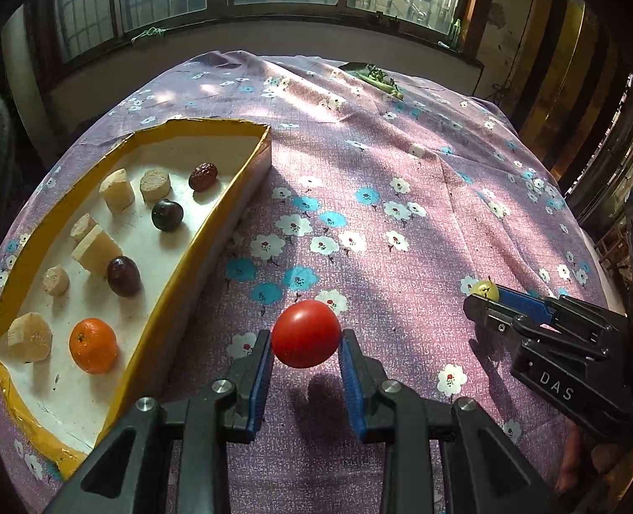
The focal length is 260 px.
[request] Depth reading at the spot at (289,53)?
[reply] Somewhere near 94.9 cm.
[request] Find the distance between the spot at (256,72) and the camera.
[reply] About 41.7 cm.
[request] Compute the depth of the spot at (160,389) in camera coordinates.
[reply] 11.0 cm from the camera.
[request] Now find how far the spot at (289,53) is from the spot at (160,389).
[reply] Approximately 134.9 cm.
[request] How far does the spot at (480,362) lie from the point of view of this shot?
[reply] Roughly 15.3 cm.
[request] Tell me how far into the scene the spot at (315,69) sits, measured from the camera.
[reply] 45.6 cm.
[request] So how far away from us is the spot at (208,302) in this picture?
[reply] About 15.6 cm.
